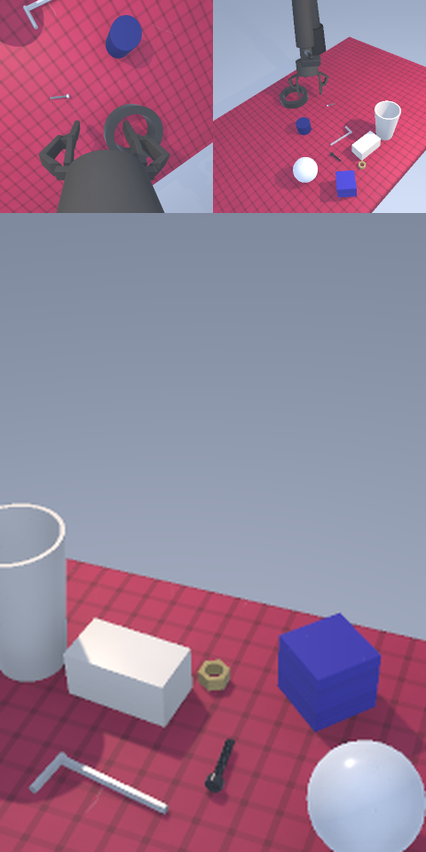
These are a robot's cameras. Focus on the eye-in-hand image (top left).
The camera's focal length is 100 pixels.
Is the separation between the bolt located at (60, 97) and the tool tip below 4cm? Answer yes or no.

no

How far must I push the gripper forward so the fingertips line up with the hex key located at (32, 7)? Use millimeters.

66

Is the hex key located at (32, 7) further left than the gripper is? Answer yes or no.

yes

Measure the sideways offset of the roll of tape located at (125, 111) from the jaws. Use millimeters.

41 to the right

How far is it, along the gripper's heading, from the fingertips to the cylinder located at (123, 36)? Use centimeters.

3.1

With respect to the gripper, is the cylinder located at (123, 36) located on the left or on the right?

right

